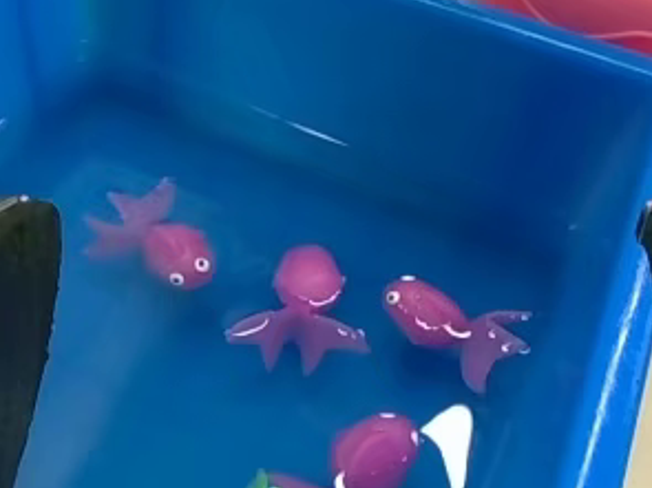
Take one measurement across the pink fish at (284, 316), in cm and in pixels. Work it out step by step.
True span ≈ 3.0 cm
Edge pixels: (229, 338), (336, 297)
Span in pixels = √((336 − 229)² + (338 − 297)²) = 115 px
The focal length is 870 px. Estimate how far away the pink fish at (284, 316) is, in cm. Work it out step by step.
Distance from the camera = focal length × true span ÷ span in pixels = 870 × 3.0 ÷ 115 = 22.7 cm
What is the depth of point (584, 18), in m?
0.241
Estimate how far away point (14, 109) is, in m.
0.264
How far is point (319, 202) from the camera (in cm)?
26.4
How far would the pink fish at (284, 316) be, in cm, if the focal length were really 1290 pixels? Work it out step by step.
Distance from the camera = focal length × true span ÷ span in pixels = 1290 × 3.0 ÷ 115 = 33.7 cm
